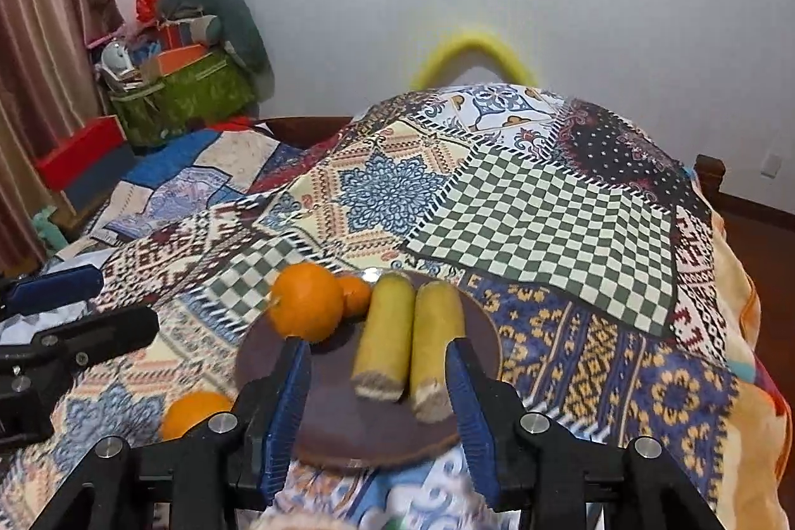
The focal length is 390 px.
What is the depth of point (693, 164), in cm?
108.8
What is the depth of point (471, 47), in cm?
118.5
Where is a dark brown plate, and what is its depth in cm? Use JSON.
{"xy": [336, 405], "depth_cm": 25.6}
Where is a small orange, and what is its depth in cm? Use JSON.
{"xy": [356, 294], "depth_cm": 31.5}
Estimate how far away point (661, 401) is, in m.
0.216
